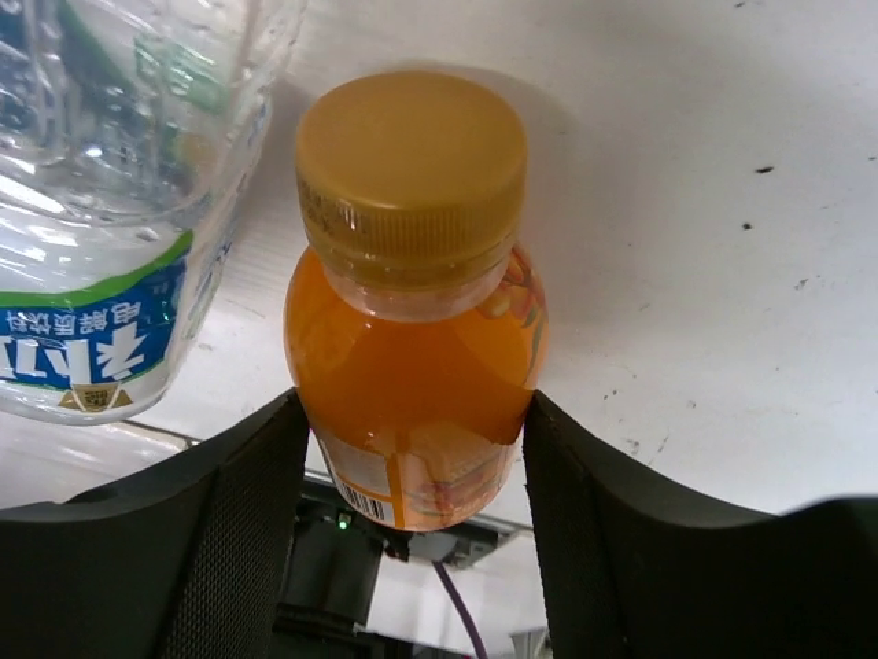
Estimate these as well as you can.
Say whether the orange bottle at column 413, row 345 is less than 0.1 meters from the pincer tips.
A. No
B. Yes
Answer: B
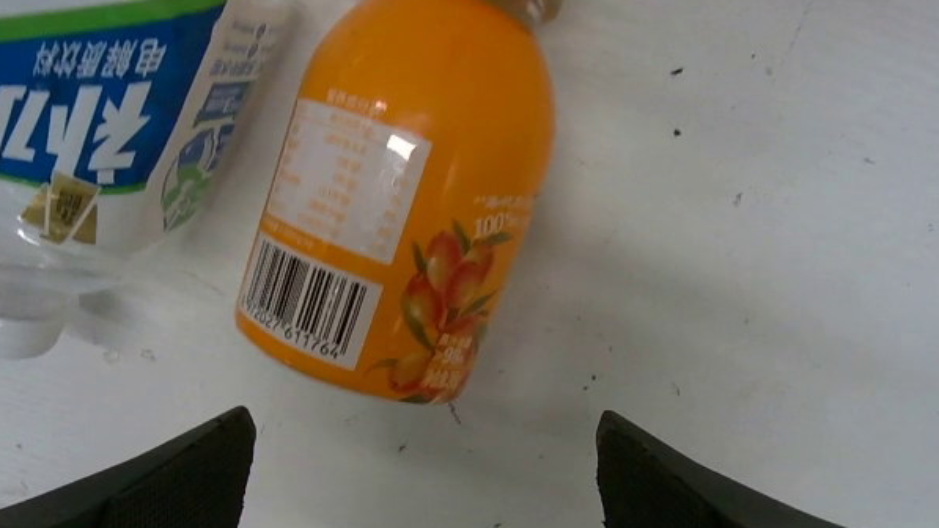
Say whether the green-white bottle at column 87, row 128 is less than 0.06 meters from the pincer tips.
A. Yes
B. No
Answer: B
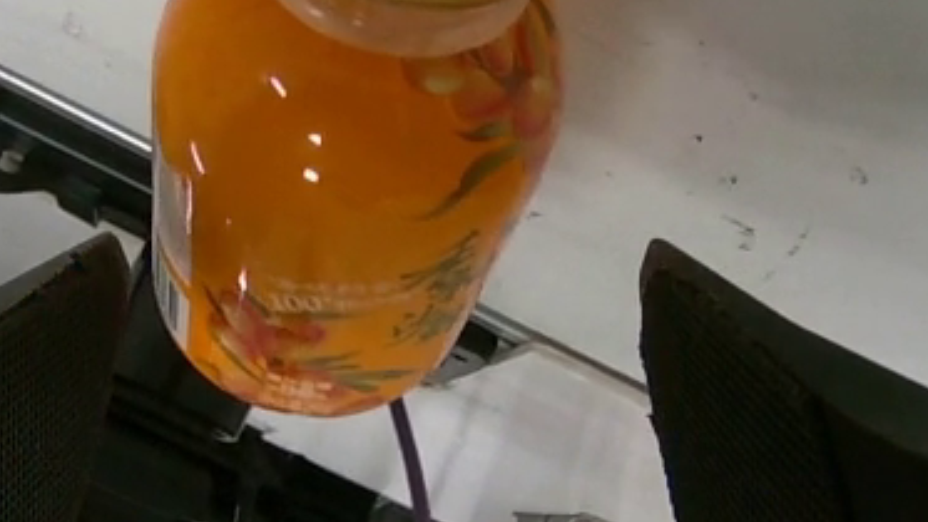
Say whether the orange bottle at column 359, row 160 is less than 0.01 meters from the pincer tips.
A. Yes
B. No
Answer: B
